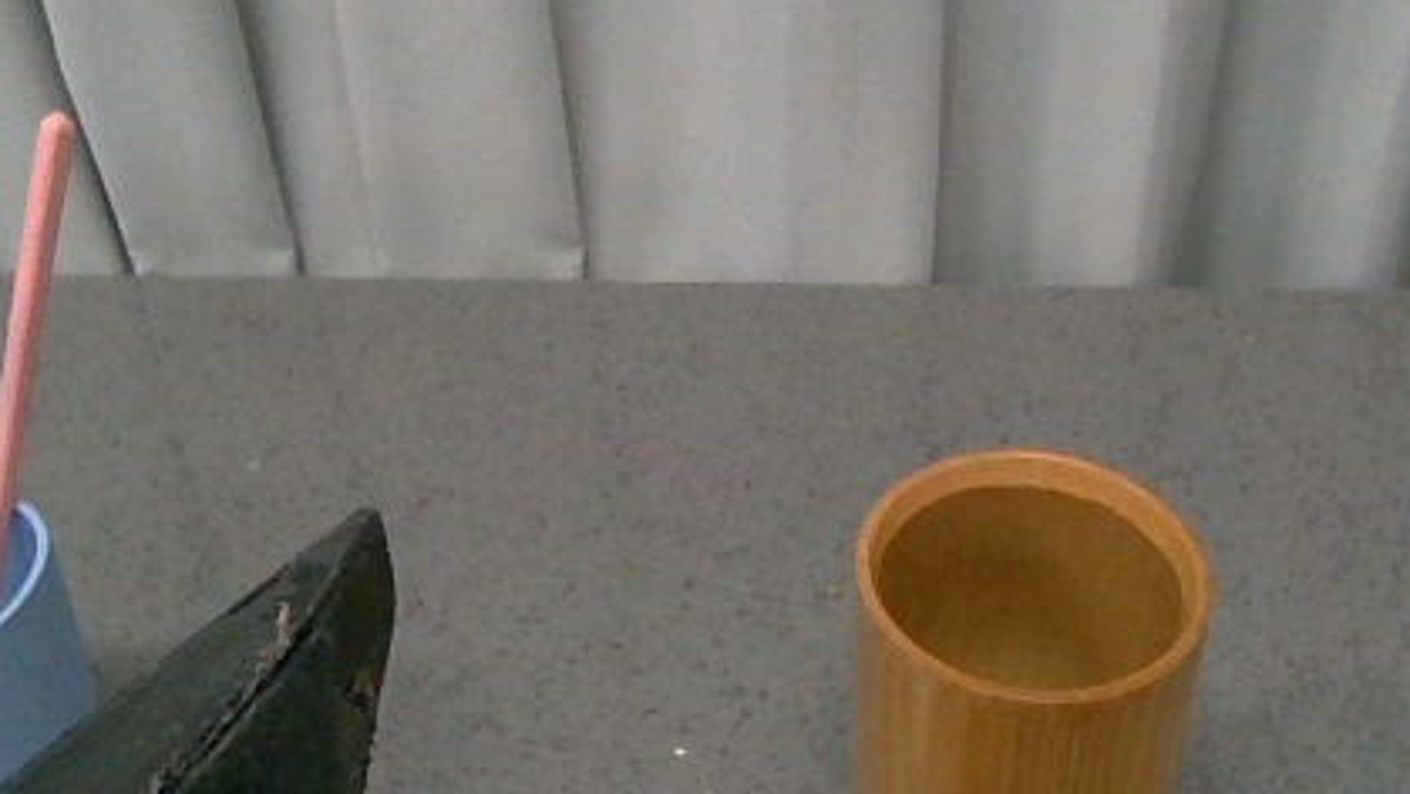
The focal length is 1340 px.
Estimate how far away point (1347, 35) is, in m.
0.62
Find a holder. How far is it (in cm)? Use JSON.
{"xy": [1031, 731], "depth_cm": 29.0}
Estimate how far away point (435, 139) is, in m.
0.62
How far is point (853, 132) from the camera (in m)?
0.62
